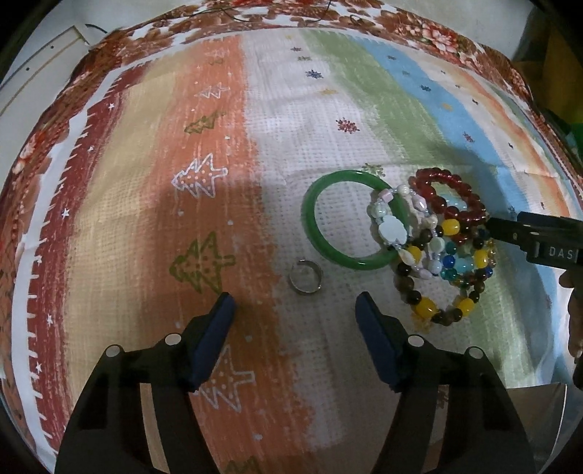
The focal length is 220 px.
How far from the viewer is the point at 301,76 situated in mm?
224

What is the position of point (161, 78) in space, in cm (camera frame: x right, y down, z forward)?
(-20.0, -24.4, 22.5)

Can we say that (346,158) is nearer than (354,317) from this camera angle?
No

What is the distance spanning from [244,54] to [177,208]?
285mm

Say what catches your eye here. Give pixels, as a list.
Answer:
- silver ring (305,275)

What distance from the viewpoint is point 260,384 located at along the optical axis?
0.101 meters

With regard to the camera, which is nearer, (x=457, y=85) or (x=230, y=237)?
(x=230, y=237)

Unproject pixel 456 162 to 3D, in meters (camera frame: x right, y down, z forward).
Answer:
(0.176, -0.086, 0.187)

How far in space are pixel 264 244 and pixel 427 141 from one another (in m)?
0.203

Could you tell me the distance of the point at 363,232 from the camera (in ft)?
0.474

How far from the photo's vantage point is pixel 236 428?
0.287 ft

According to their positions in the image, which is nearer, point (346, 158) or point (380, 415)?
point (380, 415)

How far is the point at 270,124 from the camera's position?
180 millimetres

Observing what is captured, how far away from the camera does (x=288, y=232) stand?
0.140 meters

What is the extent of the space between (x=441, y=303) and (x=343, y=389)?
0.087m

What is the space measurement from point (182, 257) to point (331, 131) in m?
0.160

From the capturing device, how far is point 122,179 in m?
0.151

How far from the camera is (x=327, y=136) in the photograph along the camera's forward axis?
0.585ft
